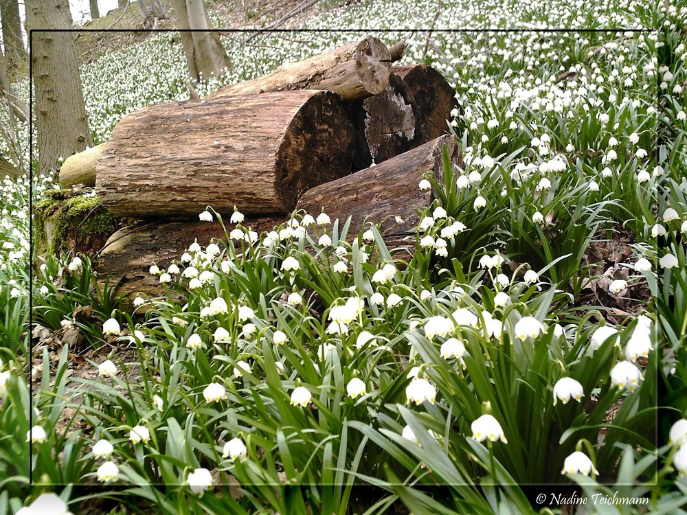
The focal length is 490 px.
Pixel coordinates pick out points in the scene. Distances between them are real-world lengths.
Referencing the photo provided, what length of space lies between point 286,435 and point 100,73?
5.48ft

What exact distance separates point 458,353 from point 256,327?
93cm

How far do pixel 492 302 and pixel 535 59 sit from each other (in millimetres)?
1809

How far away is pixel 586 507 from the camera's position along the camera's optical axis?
1248mm

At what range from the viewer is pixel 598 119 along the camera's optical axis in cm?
291

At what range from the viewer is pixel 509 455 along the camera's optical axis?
1344 millimetres

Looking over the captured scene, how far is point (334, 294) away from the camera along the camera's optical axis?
2219 mm

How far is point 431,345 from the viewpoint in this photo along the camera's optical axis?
4.79 feet

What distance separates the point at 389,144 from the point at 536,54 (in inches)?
48.9

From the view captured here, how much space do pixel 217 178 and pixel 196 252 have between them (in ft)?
1.29

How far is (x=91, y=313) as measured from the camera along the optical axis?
7.61ft

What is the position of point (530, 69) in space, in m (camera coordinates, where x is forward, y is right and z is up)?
(3.01, 1.15, 1.16)

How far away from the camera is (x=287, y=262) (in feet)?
7.01

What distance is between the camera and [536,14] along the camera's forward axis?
2.97 m

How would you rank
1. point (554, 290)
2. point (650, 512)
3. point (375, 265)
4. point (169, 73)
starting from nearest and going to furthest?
point (650, 512)
point (554, 290)
point (169, 73)
point (375, 265)

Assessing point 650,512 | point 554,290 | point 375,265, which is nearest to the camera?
point 650,512

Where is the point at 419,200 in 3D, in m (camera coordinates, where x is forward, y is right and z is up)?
(2.47, 0.38, 0.29)

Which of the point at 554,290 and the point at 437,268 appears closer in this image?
the point at 554,290

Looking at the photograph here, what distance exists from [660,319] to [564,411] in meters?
0.53

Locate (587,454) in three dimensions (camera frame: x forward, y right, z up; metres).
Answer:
(1.36, 0.68, -0.55)

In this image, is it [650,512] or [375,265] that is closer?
[650,512]

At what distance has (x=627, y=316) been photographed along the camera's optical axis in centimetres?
155
